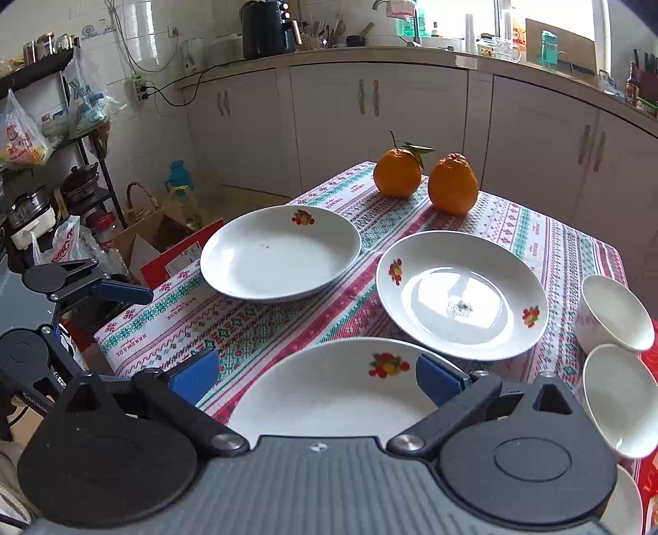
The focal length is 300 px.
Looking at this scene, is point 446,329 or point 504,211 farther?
point 504,211

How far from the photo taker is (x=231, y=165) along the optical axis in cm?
166.7

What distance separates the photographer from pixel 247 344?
278 mm

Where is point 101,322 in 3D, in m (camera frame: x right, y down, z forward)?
(-0.643, 0.116, 0.738)

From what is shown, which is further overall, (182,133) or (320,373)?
(182,133)

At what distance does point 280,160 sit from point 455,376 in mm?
1517

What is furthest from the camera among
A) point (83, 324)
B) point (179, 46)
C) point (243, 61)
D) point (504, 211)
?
point (179, 46)

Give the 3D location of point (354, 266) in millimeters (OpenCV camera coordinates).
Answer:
(42, -19, 353)

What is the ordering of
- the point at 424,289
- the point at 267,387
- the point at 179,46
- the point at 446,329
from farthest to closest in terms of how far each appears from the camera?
the point at 179,46 → the point at 424,289 → the point at 446,329 → the point at 267,387

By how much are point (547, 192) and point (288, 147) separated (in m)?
1.147

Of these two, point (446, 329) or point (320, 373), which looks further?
point (446, 329)

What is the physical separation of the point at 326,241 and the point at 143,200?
4.845ft

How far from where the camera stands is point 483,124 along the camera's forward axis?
83.1 cm

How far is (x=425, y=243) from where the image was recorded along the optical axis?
1.111ft

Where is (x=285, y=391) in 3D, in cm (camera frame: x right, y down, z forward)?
(-2.4, 8.0, 21.4)

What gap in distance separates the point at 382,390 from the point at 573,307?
26.7 cm

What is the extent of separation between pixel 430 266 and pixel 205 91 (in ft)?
5.570

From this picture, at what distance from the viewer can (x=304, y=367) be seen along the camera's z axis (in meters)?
0.224

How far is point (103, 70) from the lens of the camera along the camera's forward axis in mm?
1027

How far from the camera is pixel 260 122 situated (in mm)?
1361

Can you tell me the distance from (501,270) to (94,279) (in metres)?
0.413

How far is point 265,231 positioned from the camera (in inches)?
15.89

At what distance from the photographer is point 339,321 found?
0.294 metres
